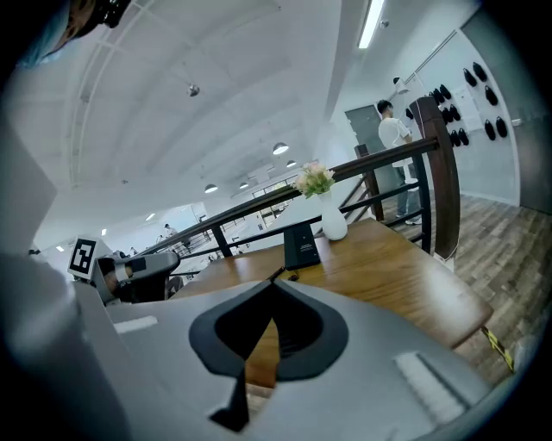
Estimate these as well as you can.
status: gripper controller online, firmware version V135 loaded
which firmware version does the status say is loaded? the status says firmware version V135 is loaded.
The spot at pixel 216,164 — depth? Tell me briefly. The camera is 5.03m from the spot at pixel 216,164.
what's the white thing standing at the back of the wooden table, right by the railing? it's a white vase with flowers in it.
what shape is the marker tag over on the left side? roughly square
Am I right that the point at 302,245 is closer to the camera than the spot at pixel 335,192, or not? yep
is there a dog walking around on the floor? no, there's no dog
